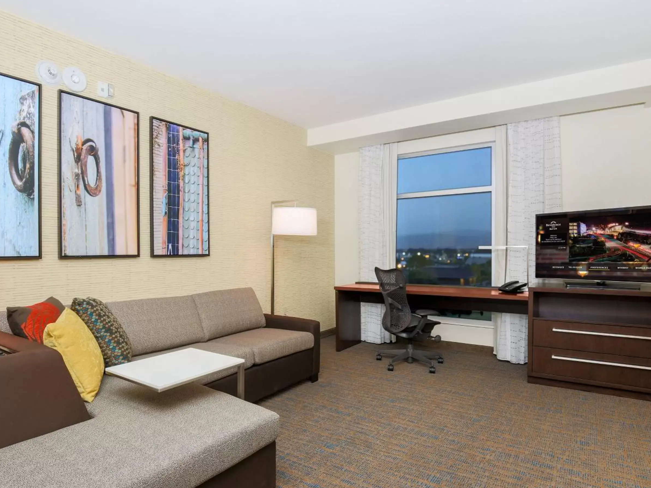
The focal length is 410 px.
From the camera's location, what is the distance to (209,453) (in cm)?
156

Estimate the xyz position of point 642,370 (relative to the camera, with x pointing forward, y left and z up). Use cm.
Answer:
(342, -251, -101)

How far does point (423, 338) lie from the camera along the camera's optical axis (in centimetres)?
428

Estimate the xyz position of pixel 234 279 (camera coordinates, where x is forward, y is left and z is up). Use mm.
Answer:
(4232, 960, -369)

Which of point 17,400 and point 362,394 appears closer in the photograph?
point 17,400

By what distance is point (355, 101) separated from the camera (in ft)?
14.5

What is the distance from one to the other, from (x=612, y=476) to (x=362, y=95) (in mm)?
3593

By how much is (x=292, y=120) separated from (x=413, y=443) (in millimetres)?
3765

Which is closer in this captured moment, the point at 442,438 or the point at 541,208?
the point at 442,438

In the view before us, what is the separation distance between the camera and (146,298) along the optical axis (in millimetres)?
3302

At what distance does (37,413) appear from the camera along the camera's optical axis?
157 cm

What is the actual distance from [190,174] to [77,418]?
2476 mm

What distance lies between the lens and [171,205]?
11.7ft

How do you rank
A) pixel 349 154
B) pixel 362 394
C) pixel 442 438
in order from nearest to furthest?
pixel 442 438, pixel 362 394, pixel 349 154

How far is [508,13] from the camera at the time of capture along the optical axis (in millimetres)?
2857

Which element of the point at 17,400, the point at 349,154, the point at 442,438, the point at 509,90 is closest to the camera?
the point at 17,400

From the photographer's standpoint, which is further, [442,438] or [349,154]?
[349,154]

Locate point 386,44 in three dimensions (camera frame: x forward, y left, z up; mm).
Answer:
(3222, -459, 1523)

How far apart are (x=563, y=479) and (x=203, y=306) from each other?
2.75m

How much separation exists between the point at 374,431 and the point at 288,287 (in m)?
2.49

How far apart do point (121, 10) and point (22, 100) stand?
0.88m

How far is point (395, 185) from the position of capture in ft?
17.7

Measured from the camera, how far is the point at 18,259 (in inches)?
101
